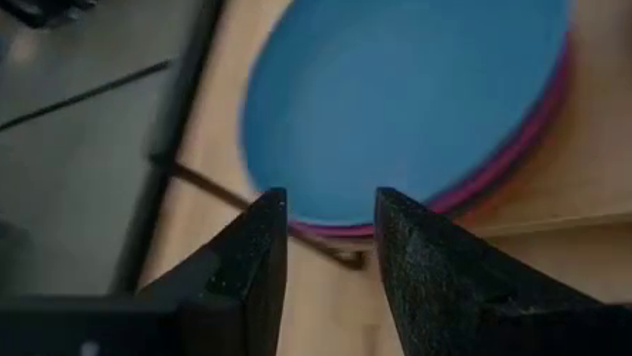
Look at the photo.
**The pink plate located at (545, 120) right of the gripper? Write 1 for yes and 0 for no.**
1

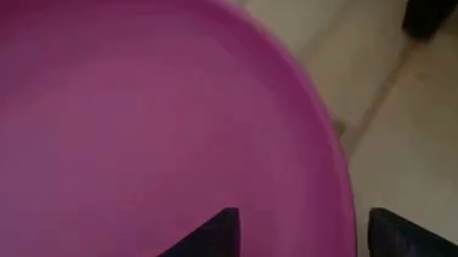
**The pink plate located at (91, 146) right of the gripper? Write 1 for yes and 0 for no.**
0

